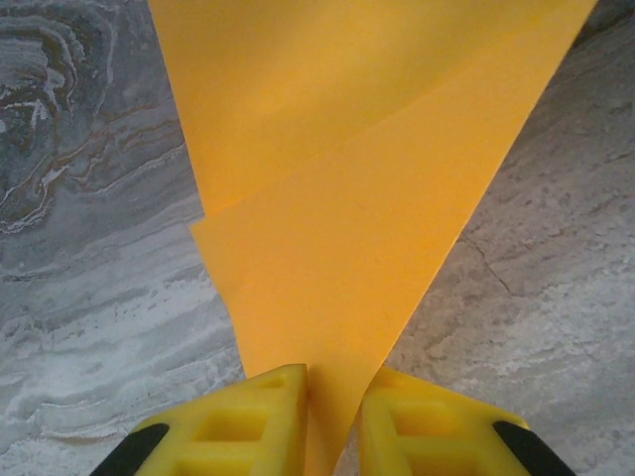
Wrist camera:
From the viewpoint of this photo, the spot at (35, 149) is 132 millimetres away.
The spot at (441, 30) lies at roughly 101 millimetres from the camera.
From where the picture was taken, the spot at (341, 374) is about 90 millimetres away.
In this image, the depth of the spot at (167, 225) is roughly 121 millimetres.
The estimated depth of the spot at (194, 83) from the camera is 118 millimetres.
The spot at (277, 162) is at a depth of 112 millimetres.
The camera's distance to the spot at (373, 223) comes out to 103 millimetres.
